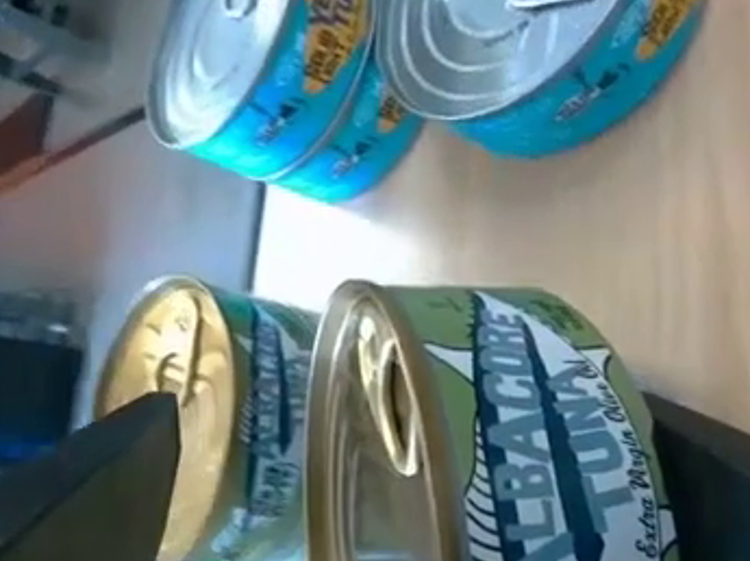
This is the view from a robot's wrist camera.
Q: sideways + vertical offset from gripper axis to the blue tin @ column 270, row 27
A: The sideways and vertical offset from the gripper's axis to the blue tin @ column 270, row 27 is 30 millimeters left and 61 millimeters up.
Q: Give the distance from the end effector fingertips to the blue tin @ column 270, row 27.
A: 137 millimeters away.
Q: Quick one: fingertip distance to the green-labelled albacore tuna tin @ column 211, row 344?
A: The green-labelled albacore tuna tin @ column 211, row 344 is 91 millimeters away.
